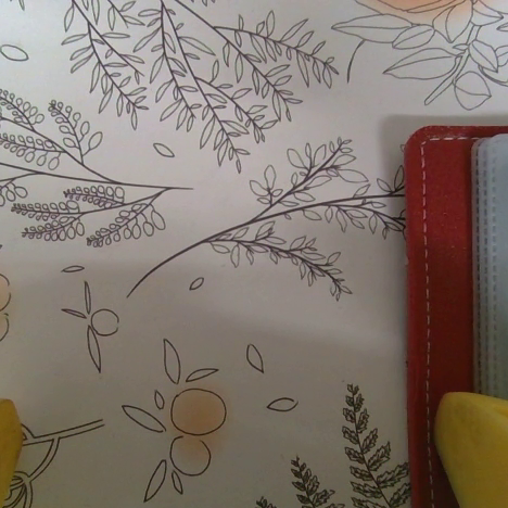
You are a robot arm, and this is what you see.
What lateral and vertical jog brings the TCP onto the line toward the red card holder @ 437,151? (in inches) Right by 1.9 inches; up by 2.1 inches
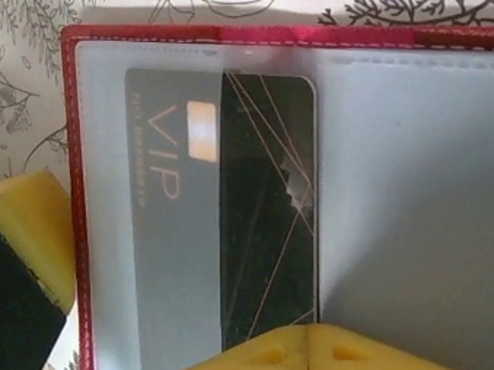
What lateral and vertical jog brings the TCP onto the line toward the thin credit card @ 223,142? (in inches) Left by 0.6 inches; up by 0.9 inches
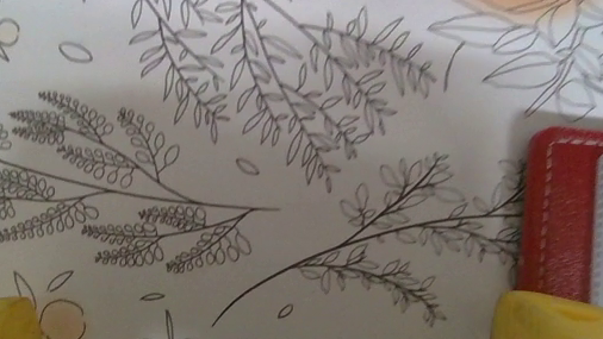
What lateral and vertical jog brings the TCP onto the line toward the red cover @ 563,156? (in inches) Right by 2.5 inches; up by 1.0 inches
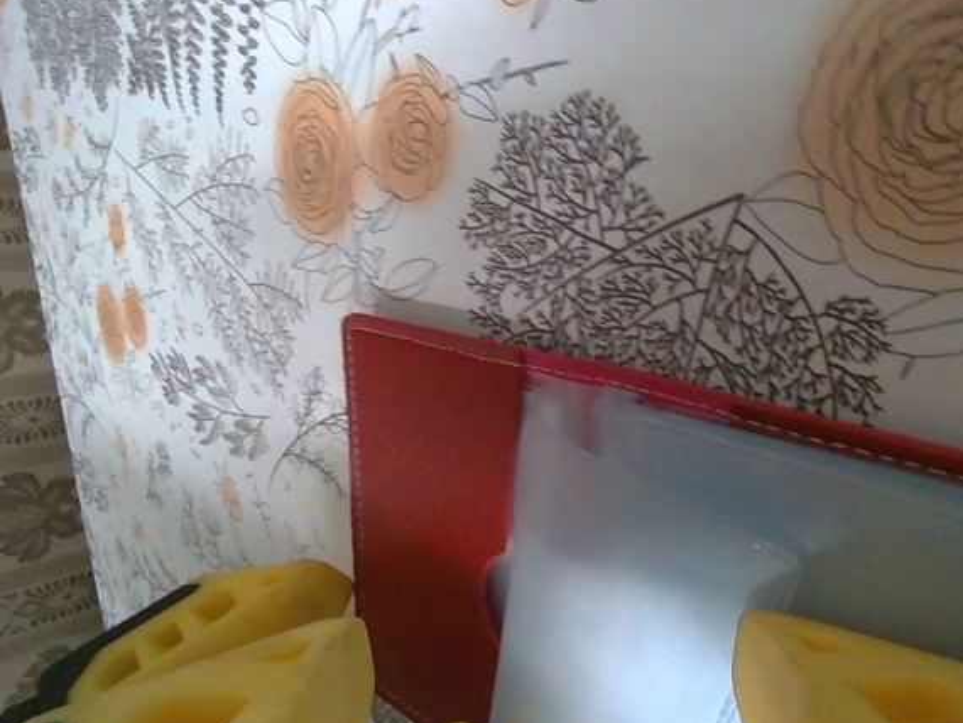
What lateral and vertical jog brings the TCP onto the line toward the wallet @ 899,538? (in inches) Right by 1.8 inches; up by 0.7 inches
